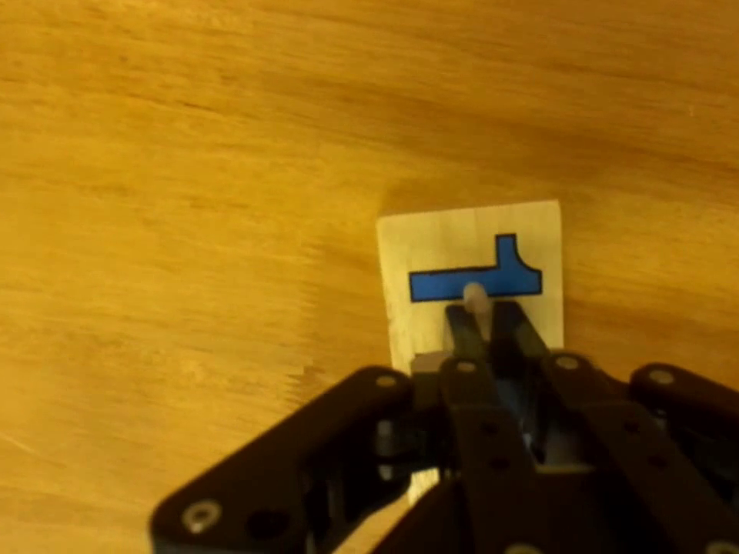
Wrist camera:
Straight-line distance, the short pale peg @ (477, 296) to the surface at (378, 58)? Tell me briefly.
About 7.6 centimeters.
Depth reading at the short pale peg @ (477, 296)? Tell me briefly.
About 17.0 centimeters from the camera.
The surface at (632, 146) — depth? Tell me briefly.
About 16.2 centimeters.
